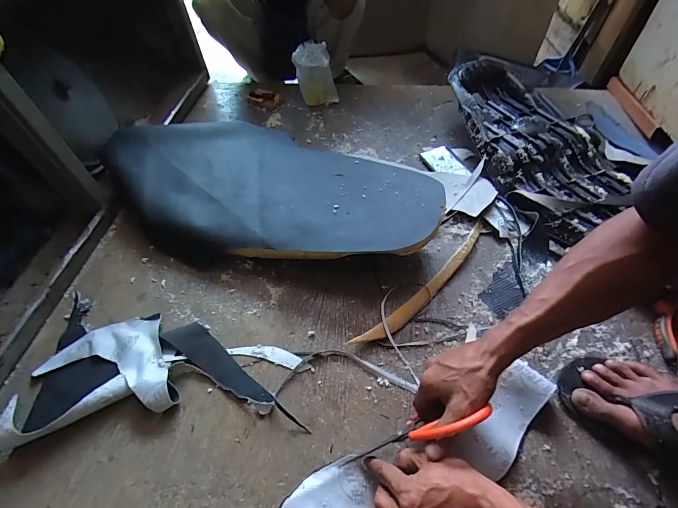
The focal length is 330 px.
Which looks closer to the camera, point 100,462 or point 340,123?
point 100,462

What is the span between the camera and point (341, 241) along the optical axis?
547 mm

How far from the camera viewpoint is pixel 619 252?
0.347m

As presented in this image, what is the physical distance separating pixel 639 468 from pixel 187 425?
60.7cm

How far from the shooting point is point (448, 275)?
0.593 m

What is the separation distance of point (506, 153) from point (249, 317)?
2.023 feet

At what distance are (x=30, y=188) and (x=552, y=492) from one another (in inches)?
37.71

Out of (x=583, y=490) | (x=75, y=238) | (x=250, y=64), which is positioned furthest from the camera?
(x=250, y=64)

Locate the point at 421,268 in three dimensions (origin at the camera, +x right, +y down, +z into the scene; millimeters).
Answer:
(154, 27, 619)

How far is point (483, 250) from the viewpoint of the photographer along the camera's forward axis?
0.634 meters

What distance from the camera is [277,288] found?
597mm

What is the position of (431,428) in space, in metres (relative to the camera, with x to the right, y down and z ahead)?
(0.106, 0.199, 0.380)

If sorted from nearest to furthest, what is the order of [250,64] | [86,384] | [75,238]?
1. [86,384]
2. [75,238]
3. [250,64]

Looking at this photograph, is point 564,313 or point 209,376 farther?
point 209,376

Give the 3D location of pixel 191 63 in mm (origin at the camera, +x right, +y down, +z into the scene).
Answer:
(-409, -531, 922)

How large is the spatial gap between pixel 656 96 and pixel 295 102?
3.014 ft

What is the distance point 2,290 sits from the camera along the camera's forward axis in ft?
1.872

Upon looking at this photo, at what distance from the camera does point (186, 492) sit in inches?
16.80

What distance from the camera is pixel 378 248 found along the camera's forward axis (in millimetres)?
526

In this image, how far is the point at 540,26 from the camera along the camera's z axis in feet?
3.771

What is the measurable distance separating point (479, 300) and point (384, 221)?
0.700ft

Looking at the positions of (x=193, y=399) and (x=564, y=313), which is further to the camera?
(x=193, y=399)

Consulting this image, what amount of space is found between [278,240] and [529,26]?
48.00 inches
